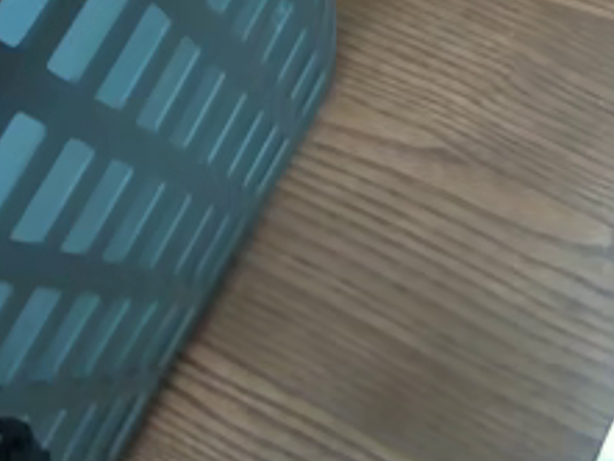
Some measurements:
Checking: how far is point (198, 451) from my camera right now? 40.1 cm
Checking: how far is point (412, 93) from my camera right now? 40.4 cm
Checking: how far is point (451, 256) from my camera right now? 38.6 cm
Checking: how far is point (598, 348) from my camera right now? 36.3 cm
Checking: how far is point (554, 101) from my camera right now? 38.6 cm
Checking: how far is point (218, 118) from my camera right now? 29.9 cm
